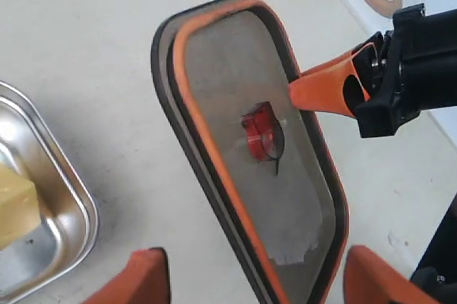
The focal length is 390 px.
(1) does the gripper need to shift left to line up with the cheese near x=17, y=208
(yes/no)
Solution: Yes
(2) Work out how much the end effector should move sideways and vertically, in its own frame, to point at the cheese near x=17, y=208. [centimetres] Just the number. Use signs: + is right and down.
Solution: -15.8, 4.2
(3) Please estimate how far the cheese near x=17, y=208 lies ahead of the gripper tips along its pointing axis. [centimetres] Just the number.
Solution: 13.6
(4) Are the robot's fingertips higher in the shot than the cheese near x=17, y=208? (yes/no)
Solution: No
